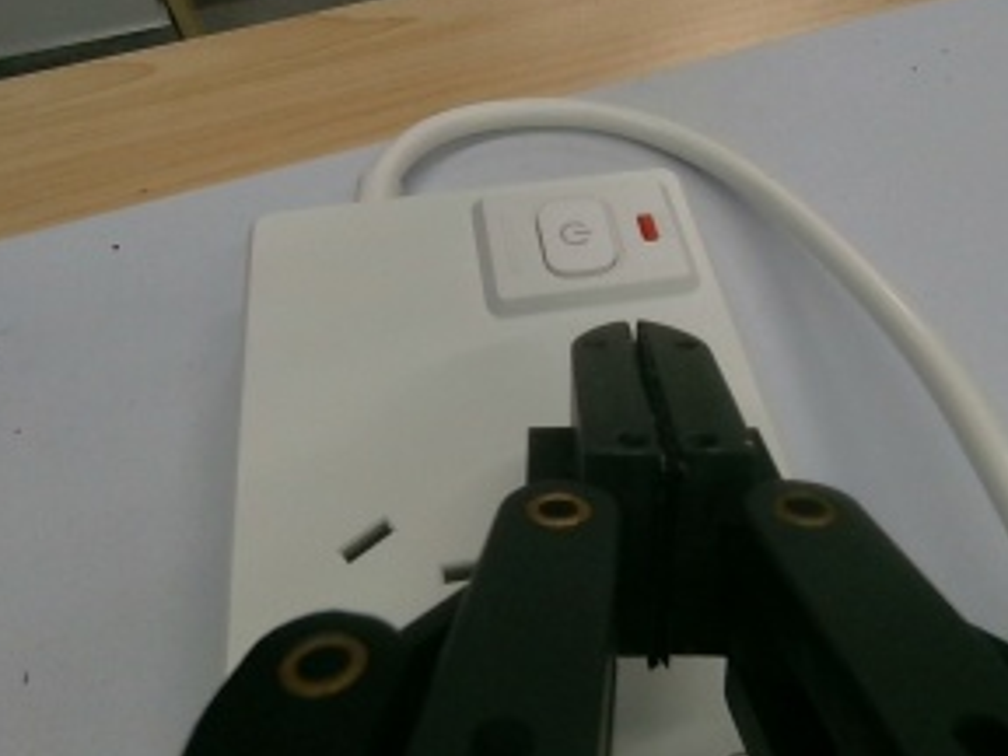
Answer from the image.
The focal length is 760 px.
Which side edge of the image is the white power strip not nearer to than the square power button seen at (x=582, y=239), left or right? right
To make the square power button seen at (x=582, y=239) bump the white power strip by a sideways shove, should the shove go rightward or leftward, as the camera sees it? leftward
